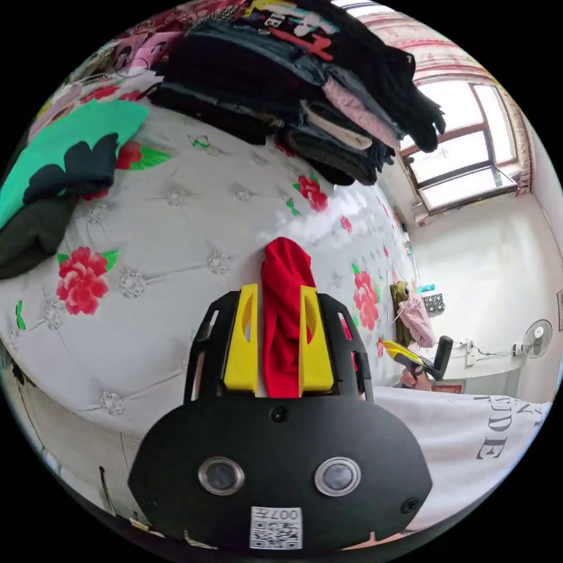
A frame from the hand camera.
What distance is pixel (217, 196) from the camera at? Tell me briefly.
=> Approximately 22.3 centimetres.
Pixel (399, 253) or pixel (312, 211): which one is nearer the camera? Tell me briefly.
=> Closer: pixel (312, 211)
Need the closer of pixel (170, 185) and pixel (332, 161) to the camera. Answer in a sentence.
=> Pixel (170, 185) is closer to the camera.
